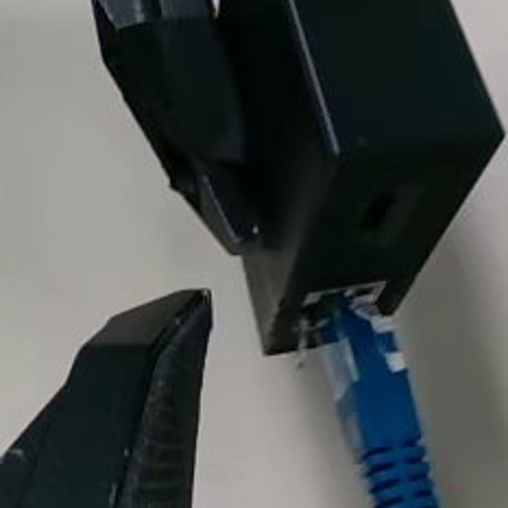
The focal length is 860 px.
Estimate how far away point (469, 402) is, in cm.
20.9
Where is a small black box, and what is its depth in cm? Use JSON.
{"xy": [371, 118], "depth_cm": 9.7}
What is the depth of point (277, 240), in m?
0.117
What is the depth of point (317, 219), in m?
0.104
